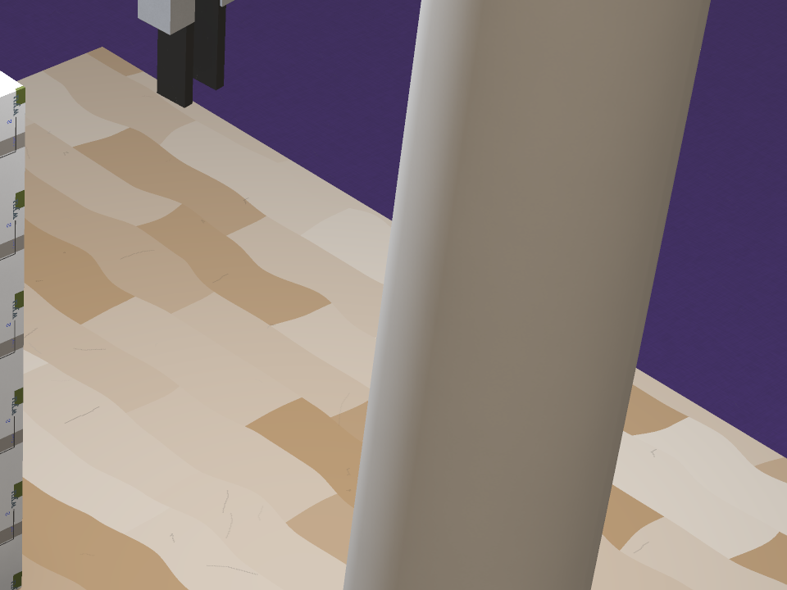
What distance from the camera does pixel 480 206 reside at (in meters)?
0.93

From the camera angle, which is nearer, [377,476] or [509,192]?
[509,192]

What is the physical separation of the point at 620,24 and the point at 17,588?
957 millimetres

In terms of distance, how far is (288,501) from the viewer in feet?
6.10

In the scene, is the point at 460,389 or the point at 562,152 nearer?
the point at 562,152

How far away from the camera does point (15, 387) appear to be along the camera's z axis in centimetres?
171.4

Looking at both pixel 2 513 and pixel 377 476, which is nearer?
pixel 377 476

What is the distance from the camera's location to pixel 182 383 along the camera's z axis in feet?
6.37

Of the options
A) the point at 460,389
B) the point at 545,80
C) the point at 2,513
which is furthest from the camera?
the point at 2,513

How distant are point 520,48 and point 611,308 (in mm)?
98

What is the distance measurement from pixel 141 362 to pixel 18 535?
8.33 inches

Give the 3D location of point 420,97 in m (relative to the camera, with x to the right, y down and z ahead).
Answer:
(0.007, -0.051, 0.927)

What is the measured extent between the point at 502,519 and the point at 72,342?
98.8 cm

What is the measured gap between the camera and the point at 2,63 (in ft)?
13.33

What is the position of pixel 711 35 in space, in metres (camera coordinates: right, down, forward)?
(0.374, -0.305, 4.220)

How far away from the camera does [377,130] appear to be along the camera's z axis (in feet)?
13.10

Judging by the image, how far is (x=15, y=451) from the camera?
1735 millimetres

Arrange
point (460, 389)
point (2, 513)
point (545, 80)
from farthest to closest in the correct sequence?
point (2, 513)
point (460, 389)
point (545, 80)

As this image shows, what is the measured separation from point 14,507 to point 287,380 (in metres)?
0.24

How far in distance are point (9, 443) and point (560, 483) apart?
2.520 feet

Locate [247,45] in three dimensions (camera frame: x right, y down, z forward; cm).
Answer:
(-16.8, -28.7, 413.2)

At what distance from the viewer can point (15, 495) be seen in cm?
175.0

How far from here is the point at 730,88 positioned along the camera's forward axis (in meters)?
4.12
